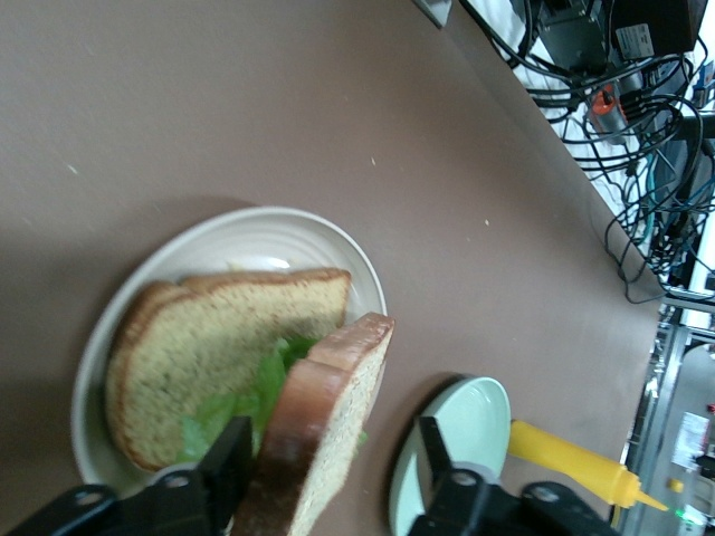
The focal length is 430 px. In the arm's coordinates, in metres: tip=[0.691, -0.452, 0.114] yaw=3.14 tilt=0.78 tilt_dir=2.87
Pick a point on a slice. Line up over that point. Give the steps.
Slice: pixel (194, 337)
Going straight down, the gripper lands at: (332, 435)
Offset right in the picture ≈ -0.011 m
Offset up in the picture ≈ 0.015 m
Picture right, in the arm's axes = (cos(yaw), sin(yaw)) = (cos(3.14), sin(3.14)) = (-1.000, 0.002)
Picture up, in the arm's axes = (-sin(yaw), cos(yaw)) = (-0.002, -1.000)
Move = offset right × picture right + offset up × picture up = -0.011 × (-1.000, 0.002) + 0.015 × (-0.002, -1.000) = (0.011, -0.015) m
Goal = tip + move = (0.691, -0.452) + (0.011, -0.015) = (0.702, -0.467) m
Distance to move = √(0.011² + (-0.015)²) = 0.019 m
Lined up before moving (within 0.02 m)? 0.019 < 0.02, so yes
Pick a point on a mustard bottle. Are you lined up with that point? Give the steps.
Mustard bottle: pixel (601, 475)
Going straight down, the gripper lands at: (332, 435)
Offset right in the picture ≈ 0.360 m
Offset up in the picture ≈ -0.236 m
Picture right, in the arm's axes = (cos(yaw), sin(yaw)) = (cos(3.14), sin(3.14)) = (-1.000, 0.002)
Picture up, in the arm's axes = (-sin(yaw), cos(yaw)) = (-0.002, -1.000)
Move = offset right × picture right + offset up × picture up = 0.360 × (-1.000, 0.002) + (-0.236) × (-0.002, -1.000) = (-0.360, 0.237) m
Goal = tip + move = (0.691, -0.452) + (-0.360, 0.237) = (0.331, -0.215) m
Distance to move = √((-0.360)² + 0.237²) = 0.431 m
Lined up (within 0.02 m)? 0.431 ≥ 0.02, so no
